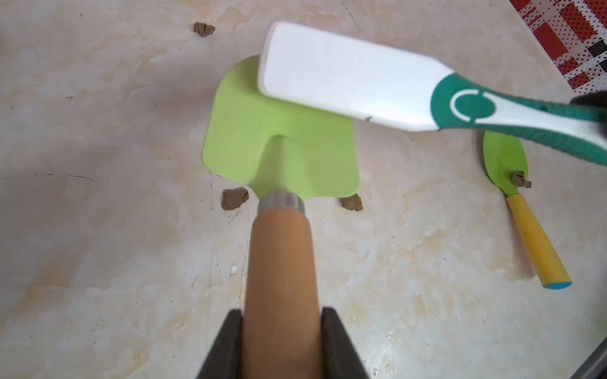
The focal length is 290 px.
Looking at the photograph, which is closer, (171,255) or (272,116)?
(272,116)

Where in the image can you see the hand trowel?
[280, 245]

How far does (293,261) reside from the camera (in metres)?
0.09

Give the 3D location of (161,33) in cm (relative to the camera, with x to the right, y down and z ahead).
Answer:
(-16.1, -16.6, 30.4)

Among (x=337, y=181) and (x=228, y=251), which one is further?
(x=228, y=251)

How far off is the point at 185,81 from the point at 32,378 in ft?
0.87

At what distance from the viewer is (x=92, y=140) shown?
10.08 inches

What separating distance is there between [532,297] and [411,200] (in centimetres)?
17.3

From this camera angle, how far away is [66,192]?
0.24m

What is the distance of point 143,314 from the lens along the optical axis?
24.1cm

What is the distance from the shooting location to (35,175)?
0.770ft

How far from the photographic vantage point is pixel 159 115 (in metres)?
0.28

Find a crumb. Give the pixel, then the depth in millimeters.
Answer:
[519,178], 391 millimeters

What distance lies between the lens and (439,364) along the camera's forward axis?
31.4 cm

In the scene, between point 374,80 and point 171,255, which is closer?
point 374,80

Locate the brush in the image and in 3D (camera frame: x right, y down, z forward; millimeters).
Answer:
[349, 81], at (21, -47, 133)

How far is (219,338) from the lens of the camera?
0.08m

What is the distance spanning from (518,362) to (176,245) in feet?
1.21

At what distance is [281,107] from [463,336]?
12.34 inches

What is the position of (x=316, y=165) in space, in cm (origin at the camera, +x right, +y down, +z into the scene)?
(0.5, -1.1, 13.4)
